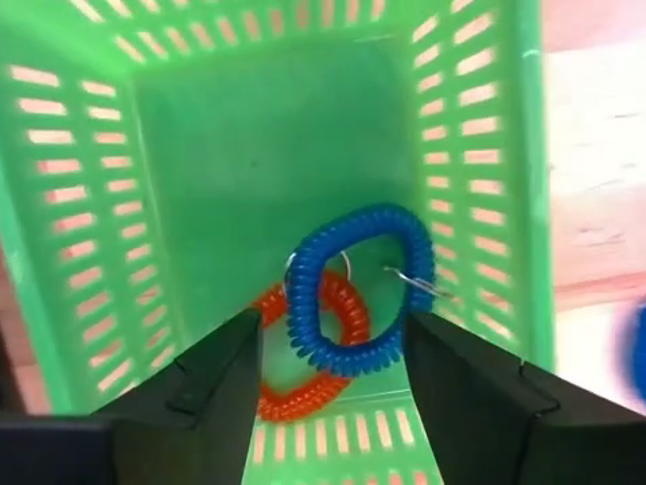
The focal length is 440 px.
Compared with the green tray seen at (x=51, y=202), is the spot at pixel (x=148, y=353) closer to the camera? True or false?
False.
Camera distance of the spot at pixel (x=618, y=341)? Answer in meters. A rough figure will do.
0.15 m.
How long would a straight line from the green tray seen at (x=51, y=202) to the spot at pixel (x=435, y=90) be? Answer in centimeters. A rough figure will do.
10 cm.
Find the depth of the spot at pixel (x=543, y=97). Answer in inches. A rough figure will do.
3 in.
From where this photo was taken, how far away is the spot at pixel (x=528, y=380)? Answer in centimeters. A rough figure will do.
7 cm.
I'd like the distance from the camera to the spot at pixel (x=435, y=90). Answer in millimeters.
120 mm.
